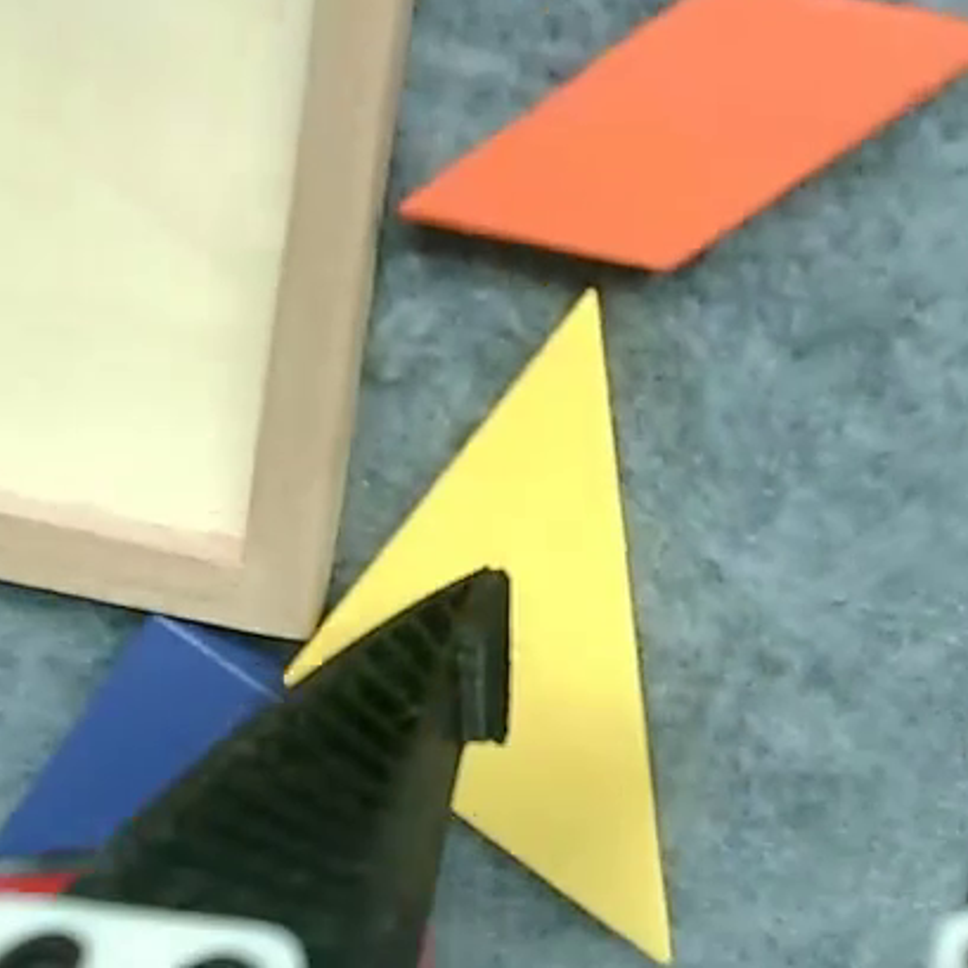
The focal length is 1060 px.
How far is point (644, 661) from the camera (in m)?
0.152
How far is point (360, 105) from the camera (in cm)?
12.9
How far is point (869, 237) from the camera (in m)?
0.138
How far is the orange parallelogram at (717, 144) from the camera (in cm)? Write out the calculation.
Actual size ≈ 2.6 cm
Opposite edges: (637, 26), (761, 208)
Size in the image = sqrt((761 - 637)^2 + (208 - 26)^2) = 220 px
Distance from the camera = focal length * actual size / size in the image = 1060 * 2.6 / 220 = 12.5 cm
